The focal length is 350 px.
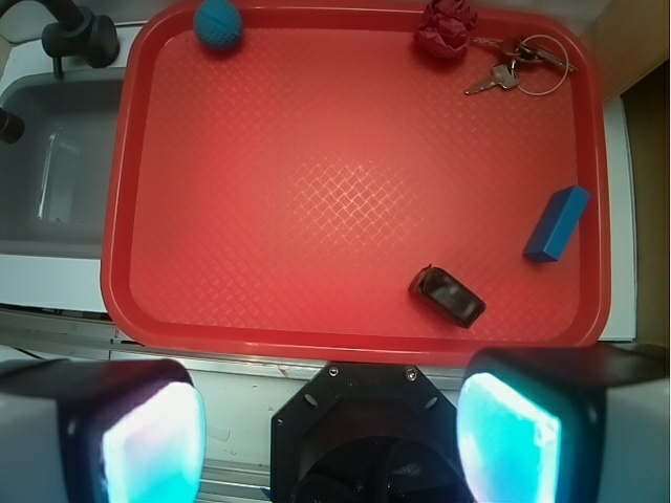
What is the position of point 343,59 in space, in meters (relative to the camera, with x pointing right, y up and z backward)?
(0.022, 0.180, -0.308)

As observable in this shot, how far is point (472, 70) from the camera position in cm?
30.2

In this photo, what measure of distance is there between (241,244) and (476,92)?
24.8 cm

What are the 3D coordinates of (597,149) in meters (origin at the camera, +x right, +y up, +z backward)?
(0.239, 0.092, -0.277)

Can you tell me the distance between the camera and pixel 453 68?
0.303 m

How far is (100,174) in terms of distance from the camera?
328 mm

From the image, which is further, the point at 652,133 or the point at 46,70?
the point at 46,70

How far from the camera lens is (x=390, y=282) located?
28.9 centimetres

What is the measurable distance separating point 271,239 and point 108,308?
0.492 feet

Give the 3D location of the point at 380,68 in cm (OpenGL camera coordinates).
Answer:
(5.5, 17.0, -30.6)

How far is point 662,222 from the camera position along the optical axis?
264 millimetres

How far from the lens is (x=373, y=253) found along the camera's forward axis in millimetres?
291

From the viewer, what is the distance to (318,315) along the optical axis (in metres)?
0.289

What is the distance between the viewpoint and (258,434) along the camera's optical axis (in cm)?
28.5

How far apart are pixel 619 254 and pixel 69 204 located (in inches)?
20.28

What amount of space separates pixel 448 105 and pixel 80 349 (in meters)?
0.402

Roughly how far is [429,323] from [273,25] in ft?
0.994

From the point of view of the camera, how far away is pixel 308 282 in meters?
0.292

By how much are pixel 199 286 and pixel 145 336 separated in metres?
0.060
